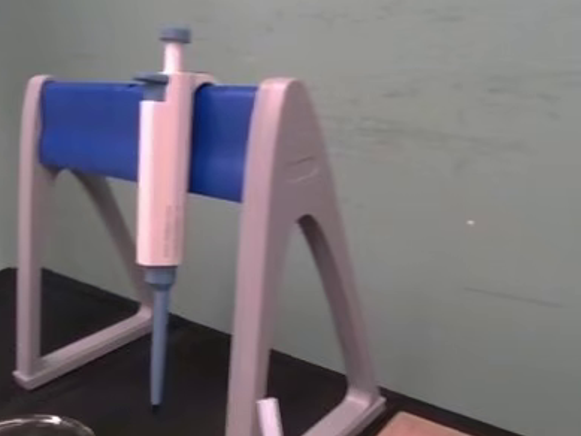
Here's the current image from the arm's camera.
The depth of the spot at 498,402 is 29.7 in.
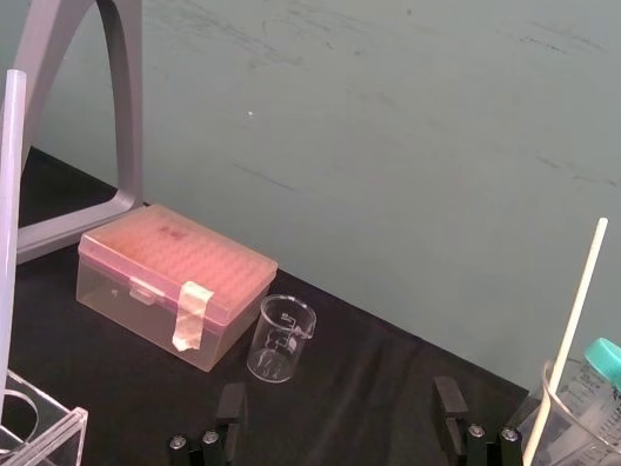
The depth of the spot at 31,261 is 13.7 in.
